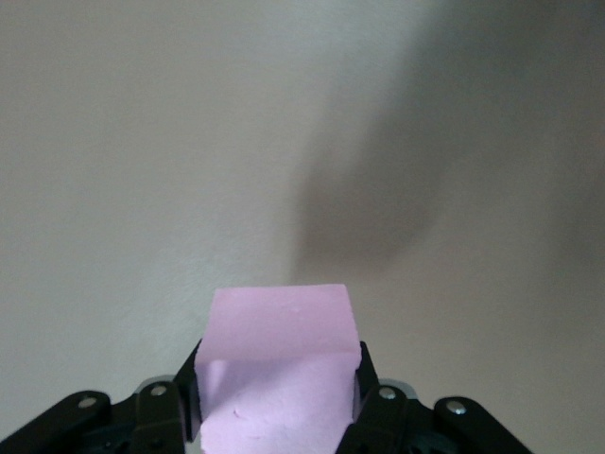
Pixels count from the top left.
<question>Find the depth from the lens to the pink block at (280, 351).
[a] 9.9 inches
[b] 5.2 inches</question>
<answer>b</answer>
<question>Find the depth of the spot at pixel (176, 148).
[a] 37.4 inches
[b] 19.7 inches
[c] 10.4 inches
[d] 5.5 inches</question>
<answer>c</answer>
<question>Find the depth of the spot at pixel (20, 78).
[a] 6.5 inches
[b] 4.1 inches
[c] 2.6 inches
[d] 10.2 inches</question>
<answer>d</answer>
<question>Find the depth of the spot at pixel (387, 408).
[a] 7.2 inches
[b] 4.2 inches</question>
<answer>b</answer>
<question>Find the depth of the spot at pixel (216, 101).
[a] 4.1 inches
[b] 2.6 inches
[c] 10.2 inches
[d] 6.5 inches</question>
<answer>c</answer>
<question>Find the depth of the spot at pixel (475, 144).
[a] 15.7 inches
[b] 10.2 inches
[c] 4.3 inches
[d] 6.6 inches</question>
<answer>b</answer>
